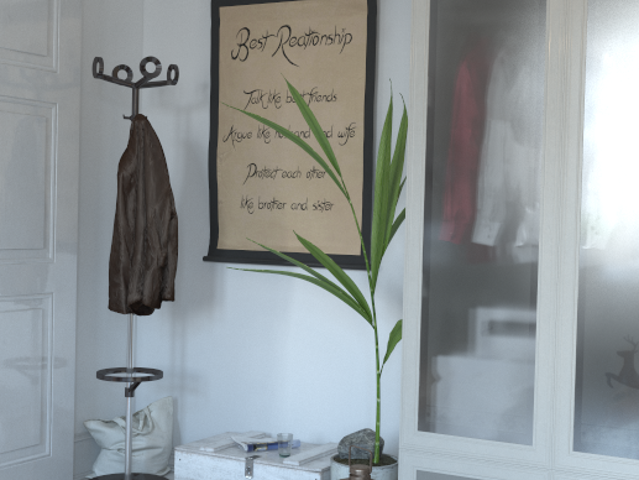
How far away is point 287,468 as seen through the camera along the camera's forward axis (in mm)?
3895

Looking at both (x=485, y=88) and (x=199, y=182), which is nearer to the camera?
(x=199, y=182)

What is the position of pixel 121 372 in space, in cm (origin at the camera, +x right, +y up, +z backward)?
(-78, -52, -432)

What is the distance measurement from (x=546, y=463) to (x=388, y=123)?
1241 millimetres

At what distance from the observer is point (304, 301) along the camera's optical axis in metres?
4.34

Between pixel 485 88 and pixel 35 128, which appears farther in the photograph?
pixel 485 88

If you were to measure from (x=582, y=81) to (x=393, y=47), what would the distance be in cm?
123

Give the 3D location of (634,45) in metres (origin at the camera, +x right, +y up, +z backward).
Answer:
(1.68, 1.04, -5.80)

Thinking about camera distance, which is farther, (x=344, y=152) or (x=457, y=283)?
(x=457, y=283)

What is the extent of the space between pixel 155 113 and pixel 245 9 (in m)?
0.63

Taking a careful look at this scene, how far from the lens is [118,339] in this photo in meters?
4.66

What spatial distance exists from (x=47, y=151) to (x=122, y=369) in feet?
2.93

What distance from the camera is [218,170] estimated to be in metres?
4.49

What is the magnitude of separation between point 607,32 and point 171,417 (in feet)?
10.3

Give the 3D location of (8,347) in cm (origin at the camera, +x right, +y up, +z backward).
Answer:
(-113, -39, -400)

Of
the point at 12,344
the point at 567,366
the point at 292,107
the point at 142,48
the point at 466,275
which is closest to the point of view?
the point at 567,366

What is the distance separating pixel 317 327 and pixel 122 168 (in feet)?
3.18

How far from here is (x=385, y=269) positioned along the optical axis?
13.7ft

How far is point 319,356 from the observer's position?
4.31 metres

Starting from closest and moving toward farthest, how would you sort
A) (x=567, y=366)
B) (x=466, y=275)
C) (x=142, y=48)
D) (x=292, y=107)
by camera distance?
1. (x=567, y=366)
2. (x=292, y=107)
3. (x=142, y=48)
4. (x=466, y=275)

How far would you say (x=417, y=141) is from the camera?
10.7ft

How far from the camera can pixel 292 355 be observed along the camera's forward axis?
4.37 meters

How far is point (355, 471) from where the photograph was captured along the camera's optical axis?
350 centimetres
